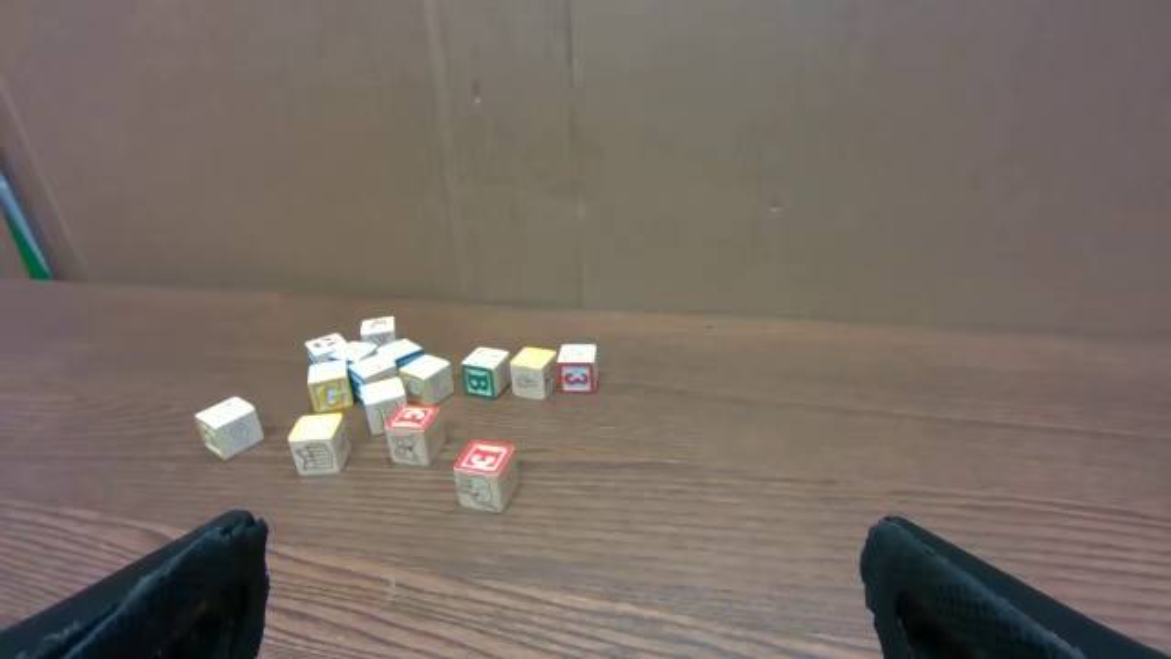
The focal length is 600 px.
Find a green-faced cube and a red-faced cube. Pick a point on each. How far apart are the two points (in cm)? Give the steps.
Green-faced cube: at (485, 365), depth ~ 48.7 cm
Red-faced cube: at (579, 354), depth ~ 49.1 cm
Gap in the image plane ~ 7.7 cm
Depth gap = 49.1 - 48.7 = 0.4 cm
Total distance = sqrt(gap in the image plane**2 + depth gap**2) = sqrt(7.7**2 + 0.4**2) = 7.7 cm
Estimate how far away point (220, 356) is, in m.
0.592
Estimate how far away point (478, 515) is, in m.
0.371
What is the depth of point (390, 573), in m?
0.331
